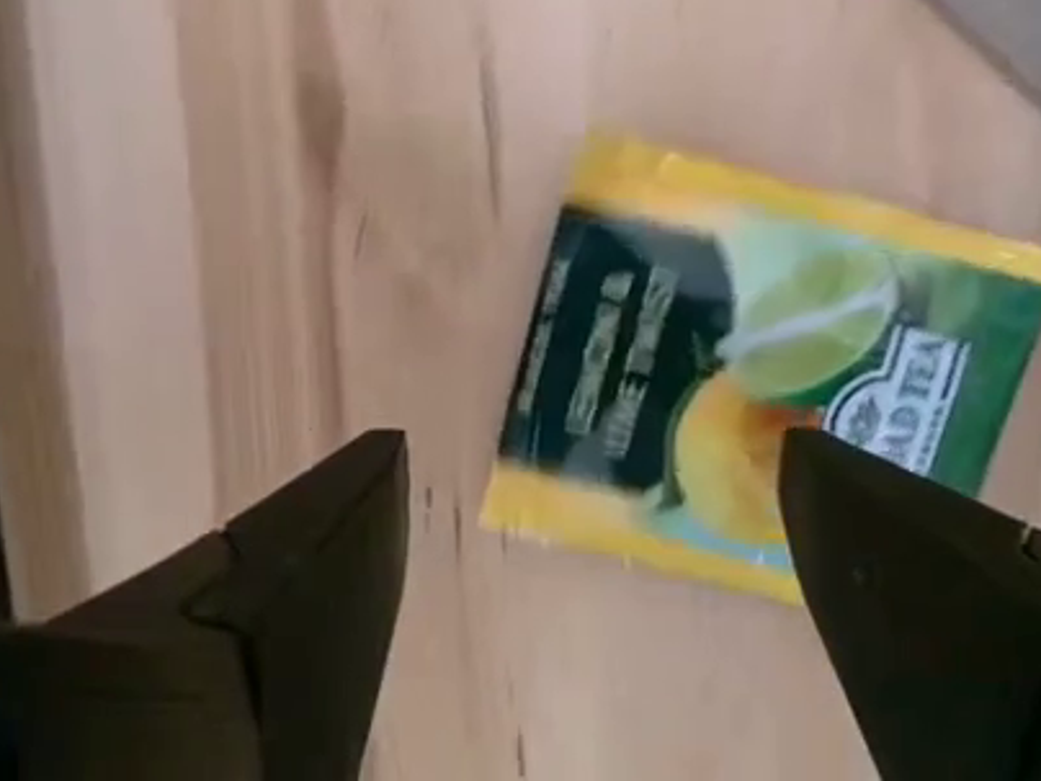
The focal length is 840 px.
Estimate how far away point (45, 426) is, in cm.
14.6
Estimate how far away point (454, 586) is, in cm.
14.2
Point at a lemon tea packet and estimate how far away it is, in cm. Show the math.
Position in the image: (761, 305)
Edge pixels: (528, 325), (992, 444)
Size in the image = sqrt((992 - 528)**2 + (444 - 325)**2) = 479 px
Physical size ~ 7.5 cm
Depth = focal length * physical size / size in the image = 840 * 7.5 / 479 = 13.2 cm
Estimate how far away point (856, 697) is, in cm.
8.8
